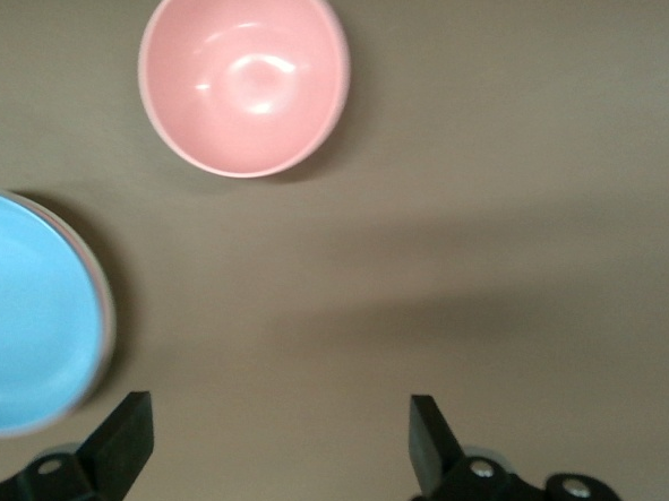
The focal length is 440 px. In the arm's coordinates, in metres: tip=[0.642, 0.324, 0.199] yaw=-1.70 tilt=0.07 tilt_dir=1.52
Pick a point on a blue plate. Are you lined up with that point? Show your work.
Blue plate: pixel (17, 313)
Going straight down, the gripper lands at: (314, 290)
Offset right in the picture: about -0.251 m
Offset up in the picture: about -0.019 m
Picture right, in the arm's axes = (cos(yaw), sin(yaw)) = (cos(-1.70), sin(-1.70)) = (-0.129, -0.992)
Picture up, in the arm's axes = (-sin(yaw), cos(yaw)) = (0.992, -0.129)
Move = offset right * picture right + offset up * picture up = -0.251 * (-0.129, -0.992) + (-0.019) * (0.992, -0.129) = (0.014, 0.251) m
New position = tip + move = (0.642, 0.324) + (0.014, 0.251) = (0.656, 0.575) m
Length of the move = sqrt(0.014^2 + 0.251^2) = 0.251 m
Lined up (within 0.02 m)? 0.251 >= 0.02, so no
